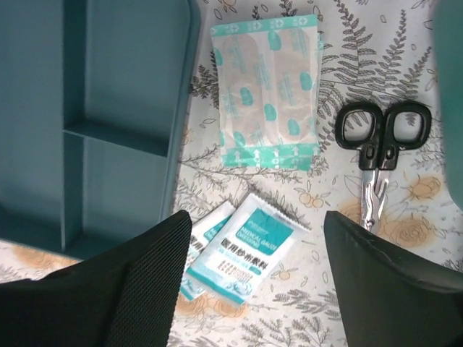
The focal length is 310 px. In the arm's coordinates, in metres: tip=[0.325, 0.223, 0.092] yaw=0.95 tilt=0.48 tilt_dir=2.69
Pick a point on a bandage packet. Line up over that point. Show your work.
Bandage packet: pixel (252, 242)
Going straight down, the gripper lands at: (268, 159)
Gap right in the picture ≈ -0.012 m
Gap up in the picture ≈ -0.071 m
Picture right, in the arm's axes = (cos(yaw), sin(yaw)) = (cos(0.95), sin(0.95)) = (0.582, 0.813)
Picture up, in the arm's axes = (-sin(yaw), cos(yaw)) = (-0.813, 0.582)
Move = gap right × picture right + gap up × picture up = -0.012 × (0.582, 0.813) + (-0.071) × (-0.813, 0.582) = (0.051, -0.051) m
Goal = tip + move = (0.325, 0.223) + (0.051, -0.051) = (0.376, 0.172) m
Length of the move = √(0.051² + (-0.051)²) = 0.072 m
Lined up before the move (within 0.02 m)? 0.072 ≥ 0.02, so no
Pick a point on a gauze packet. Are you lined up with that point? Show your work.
Gauze packet: pixel (265, 50)
Going straight down, the gripper lands at: (268, 159)
Gap right in the picture ≈ -0.002 m
Gap up in the picture ≈ 0.072 m
Picture right, in the arm's axes = (cos(yaw), sin(yaw)) = (cos(0.95), sin(0.95)) = (0.582, 0.813)
Picture up, in the arm's axes = (-sin(yaw), cos(yaw)) = (-0.813, 0.582)
Move = gap right × picture right + gap up × picture up = -0.002 × (0.582, 0.813) + 0.072 × (-0.813, 0.582) = (-0.060, 0.040) m
Goal = tip + move = (0.325, 0.223) + (-0.060, 0.040) = (0.265, 0.263) m
Length of the move = √((-0.060)² + 0.040²) = 0.072 m
Lined up (within 0.02 m)? 0.072 ≥ 0.02, so no
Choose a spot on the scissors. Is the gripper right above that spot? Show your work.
Scissors: pixel (380, 147)
Going straight down, the gripper lands at: (268, 159)
Gap right in the picture ≈ 0.077 m
Gap up in the picture ≈ 0.009 m
Picture right, in the arm's axes = (cos(yaw), sin(yaw)) = (cos(0.95), sin(0.95)) = (0.582, 0.813)
Picture up, in the arm's axes = (-sin(yaw), cos(yaw)) = (-0.813, 0.582)
Move = gap right × picture right + gap up × picture up = 0.077 × (0.582, 0.813) + 0.009 × (-0.813, 0.582) = (0.037, 0.068) m
Goal = tip + move = (0.325, 0.223) + (0.037, 0.068) = (0.362, 0.291) m
Length of the move = √(0.037² + 0.068²) = 0.077 m
Lined up (within 0.02 m)? 0.077 ≥ 0.02, so no
